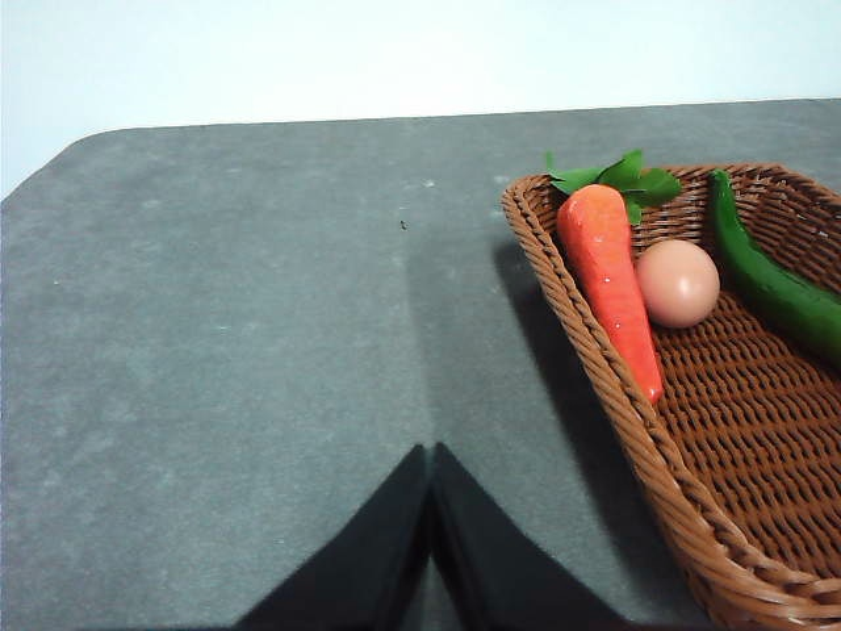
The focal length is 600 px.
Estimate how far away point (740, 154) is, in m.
0.60
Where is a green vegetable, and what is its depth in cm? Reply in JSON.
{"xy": [798, 308], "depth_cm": 31.2}
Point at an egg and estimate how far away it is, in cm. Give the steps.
Position in the image: (676, 272)
Edges: (666, 241), (692, 325)
Apparent size = √((692 − 666)² + (325 − 241)²) = 88 px
Actual size ≈ 5.0 cm
Distance from the camera = focal length × actual size / apparent size = 600 × 5.0 / 88 = 34.1 cm
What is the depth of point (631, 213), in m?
0.38
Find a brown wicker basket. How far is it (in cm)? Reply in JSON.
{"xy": [733, 456], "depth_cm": 26.1}
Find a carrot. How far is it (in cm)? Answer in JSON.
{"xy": [594, 230], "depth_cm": 33.2}
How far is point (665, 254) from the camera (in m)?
0.33
